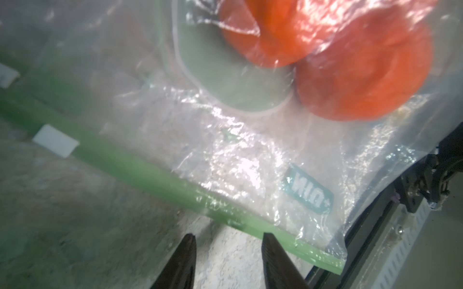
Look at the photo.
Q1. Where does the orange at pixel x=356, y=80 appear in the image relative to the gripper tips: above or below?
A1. In the image, the orange at pixel x=356, y=80 is above the gripper tips.

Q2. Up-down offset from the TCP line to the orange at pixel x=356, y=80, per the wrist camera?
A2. The gripper's vertical error to the orange at pixel x=356, y=80, expressed in its own frame, is 0.078 metres up.

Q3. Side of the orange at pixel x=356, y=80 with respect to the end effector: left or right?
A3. In the photo, the orange at pixel x=356, y=80 is found to the right of the gripper.

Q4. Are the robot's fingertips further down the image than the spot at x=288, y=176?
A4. Yes.

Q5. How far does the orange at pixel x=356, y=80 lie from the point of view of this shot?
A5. In this image, the depth of the orange at pixel x=356, y=80 is roughly 0.090 metres.

